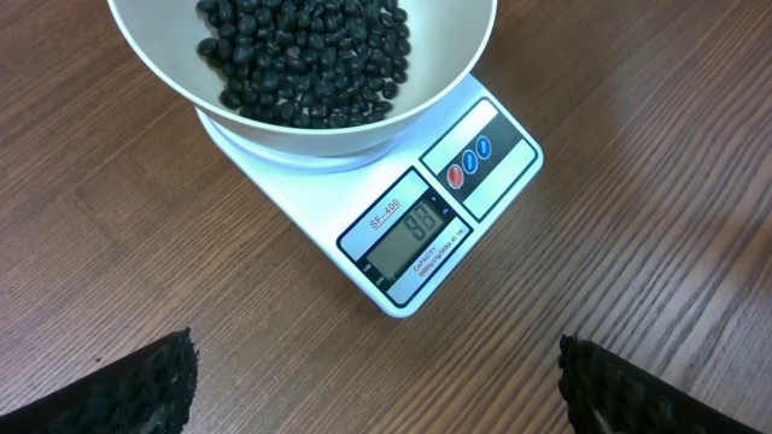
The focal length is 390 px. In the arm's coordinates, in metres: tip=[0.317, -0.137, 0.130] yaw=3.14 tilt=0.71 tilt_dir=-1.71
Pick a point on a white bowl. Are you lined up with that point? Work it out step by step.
White bowl: at (162, 24)
Going straight down, the gripper lands at: (356, 332)
Gap right in the image ~ -0.100 m
Gap up in the image ~ 0.144 m
Image right, in the arm's axes = (cos(yaw), sin(yaw)) = (cos(3.14), sin(3.14)) = (-1.000, 0.002)
Image up, in the arm's axes = (-sin(yaw), cos(yaw)) = (-0.002, -1.000)
Move = gap right * image right + gap up * image up = -0.100 * (-1.000, 0.002) + 0.144 * (-0.002, -1.000) = (0.100, -0.144) m
New position = tip + move = (0.317, -0.137) + (0.100, -0.144) = (0.417, -0.281) m
Length of the move = sqrt(0.100**2 + (-0.144)**2) = 0.175 m
Lined up (within 0.02 m)? 0.175 >= 0.02, so no
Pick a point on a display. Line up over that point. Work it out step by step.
Display: at (414, 233)
Going straight down, the gripper lands at: (356, 332)
Gap right in the image ~ 0.033 m
Gap up in the image ~ 0.058 m
Image right, in the arm's axes = (cos(yaw), sin(yaw)) = (cos(3.14), sin(3.14)) = (-1.000, 0.002)
Image up, in the arm's axes = (-sin(yaw), cos(yaw)) = (-0.002, -1.000)
Move = gap right * image right + gap up * image up = 0.033 * (-1.000, 0.002) + 0.058 * (-0.002, -1.000) = (-0.033, -0.058) m
New position = tip + move = (0.317, -0.137) + (-0.033, -0.058) = (0.284, -0.195) m
Length of the move = sqrt((-0.033)**2 + (-0.058)**2) = 0.067 m
Lined up to begin with (within 0.02 m)? 0.067 >= 0.02, so no
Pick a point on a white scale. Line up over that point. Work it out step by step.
White scale: at (395, 205)
Going straight down, the gripper lands at: (356, 332)
Gap right in the image ~ 0.021 m
Gap up in the image ~ 0.074 m
Image right, in the arm's axes = (cos(yaw), sin(yaw)) = (cos(3.14), sin(3.14)) = (-1.000, 0.002)
Image up, in the arm's axes = (-sin(yaw), cos(yaw)) = (-0.002, -1.000)
Move = gap right * image right + gap up * image up = 0.021 * (-1.000, 0.002) + 0.074 * (-0.002, -1.000) = (-0.021, -0.074) m
New position = tip + move = (0.317, -0.137) + (-0.021, -0.074) = (0.296, -0.211) m
Length of the move = sqrt((-0.021)**2 + (-0.074)**2) = 0.077 m
Lined up to begin with (within 0.02 m)? 0.077 >= 0.02, so no
